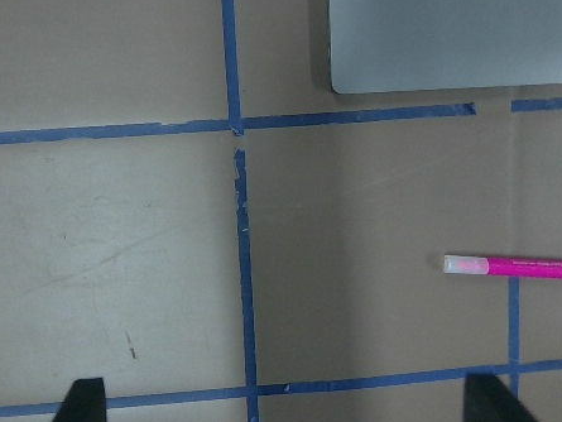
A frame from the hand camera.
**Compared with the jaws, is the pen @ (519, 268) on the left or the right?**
right

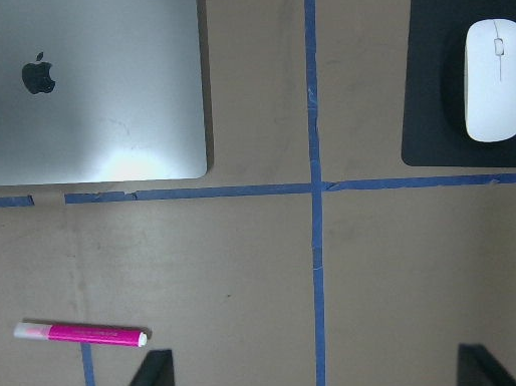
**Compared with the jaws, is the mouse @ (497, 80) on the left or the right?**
right

